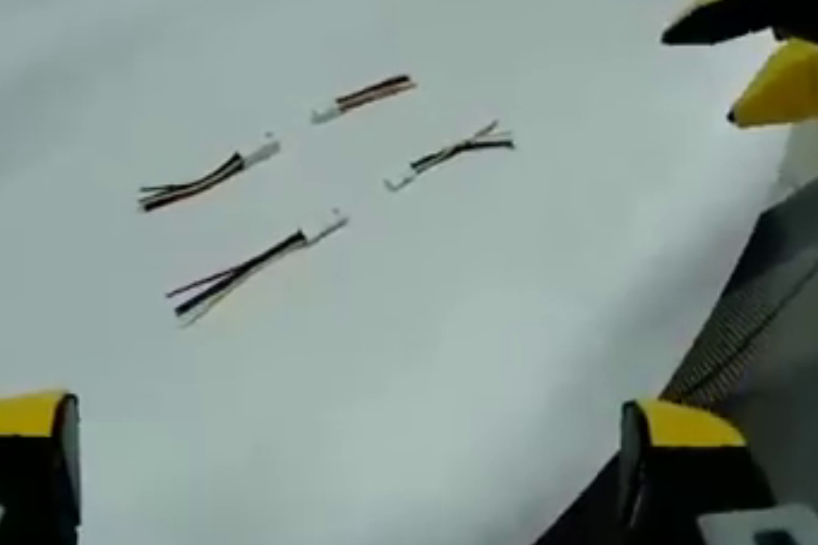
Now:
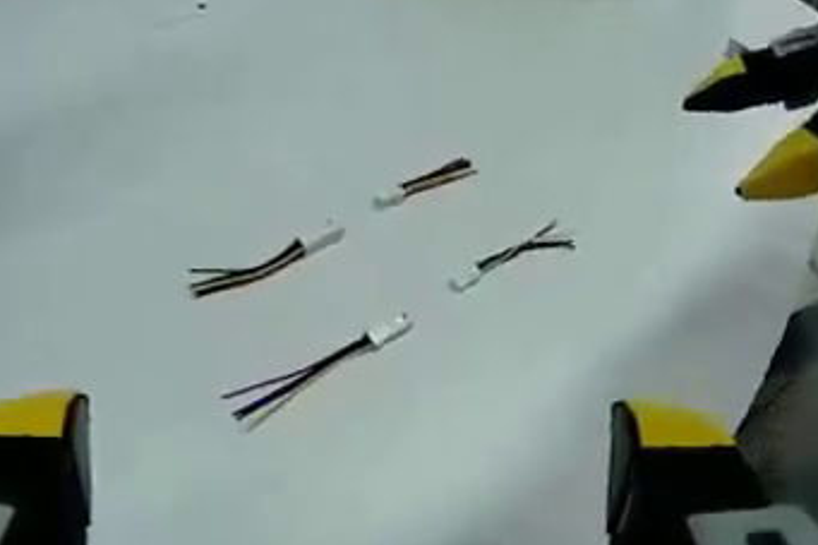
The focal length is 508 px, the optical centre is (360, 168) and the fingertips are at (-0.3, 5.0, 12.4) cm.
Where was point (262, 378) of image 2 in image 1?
[203, 275]
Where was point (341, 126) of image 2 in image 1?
[285, 56]
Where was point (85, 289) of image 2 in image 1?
[50, 218]
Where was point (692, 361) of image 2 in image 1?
[654, 264]
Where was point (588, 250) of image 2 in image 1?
[530, 150]
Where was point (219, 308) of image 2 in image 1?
[165, 219]
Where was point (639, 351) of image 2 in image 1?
[588, 248]
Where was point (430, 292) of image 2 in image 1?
[365, 191]
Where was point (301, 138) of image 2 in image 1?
[246, 69]
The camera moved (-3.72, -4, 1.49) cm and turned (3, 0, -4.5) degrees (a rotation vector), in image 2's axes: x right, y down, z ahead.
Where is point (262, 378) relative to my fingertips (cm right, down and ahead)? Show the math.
In image 1: (203, 275)
Lens distortion: too large to triangulate
Depth by eye: about 22.5 cm
Right of the camera: about -4.7 cm
Down from the camera: about 10.0 cm
Offset = (right, down, depth) - fingertips = (-4.7, 10.0, 22.5) - (-0.3, 5.0, 12.4) = (-4.4, 5.0, 10.1) cm
Is that point where the fingertips would close? no
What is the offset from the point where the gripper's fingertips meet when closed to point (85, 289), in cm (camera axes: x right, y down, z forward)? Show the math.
In image 1: (50, 218)
Lens distortion: too large to triangulate
Depth by eye: about 24.8 cm
Right of the camera: about -15.4 cm
Down from the camera: about 6.7 cm
Offset = (right, down, depth) - fingertips = (-15.4, 6.7, 24.8) - (-0.3, 5.0, 12.4) = (-15.1, 1.7, 12.4) cm
Is that point where the fingertips would close? no
